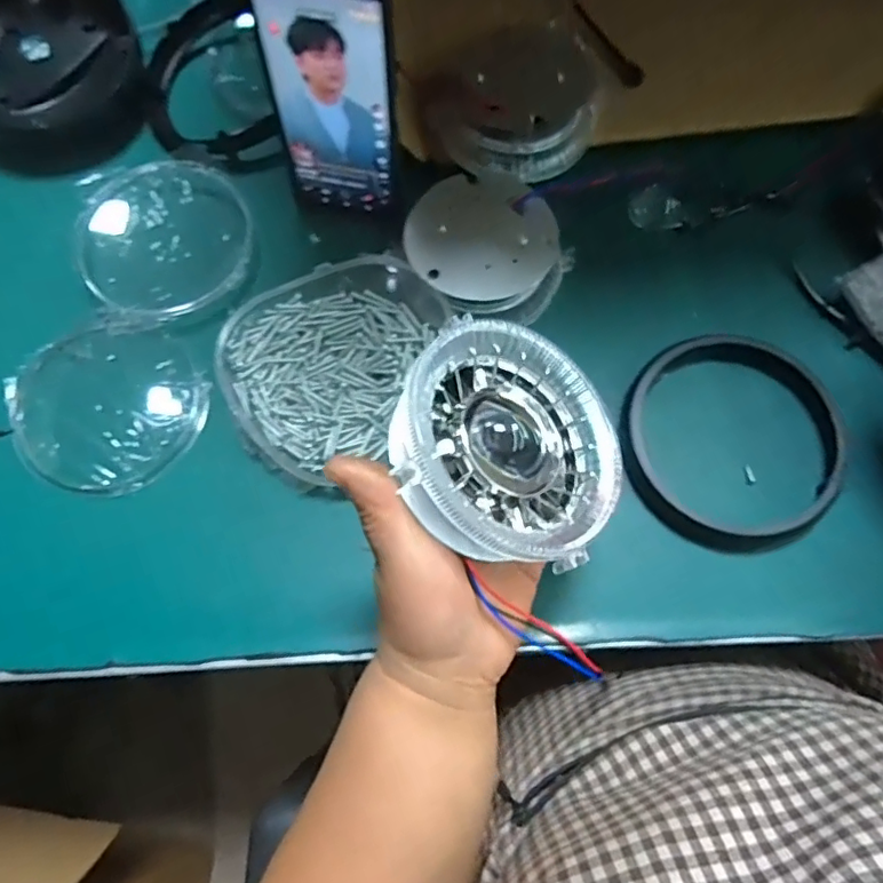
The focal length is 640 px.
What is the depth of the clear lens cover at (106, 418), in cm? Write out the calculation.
Edge pixels: (5, 403), (209, 403)
Real size ≈ 13.3 cm
Apparent size = 209 − 5 = 204 px
Depth = focal length × real size / apparent size = 640 × 13.3 / 204 = 41.7 cm
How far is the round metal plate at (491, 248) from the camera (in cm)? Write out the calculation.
Edge pixels: (402, 239), (559, 239)
Real size ≈ 10.3 cm
Apparent size = 559 − 402 = 157 px
Depth = focal length × real size / apparent size = 640 × 10.3 / 157 = 42.0 cm
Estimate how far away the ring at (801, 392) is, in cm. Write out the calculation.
Edge pixels: (621, 442), (844, 442)
Real size ≈ 13.8 cm
Apparent size = 844 − 621 = 223 px
Depth = focal length × real size / apparent size = 640 × 13.8 / 223 = 39.6 cm
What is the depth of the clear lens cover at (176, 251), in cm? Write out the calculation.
Edge pixels: (74, 243), (255, 244)
Real size ≈ 12.7 cm
Apparent size = √((255 − 74)² + (244 − 243)²) = 181 px
Depth = focal length × real size / apparent size = 640 × 12.7 / 181 = 44.9 cm
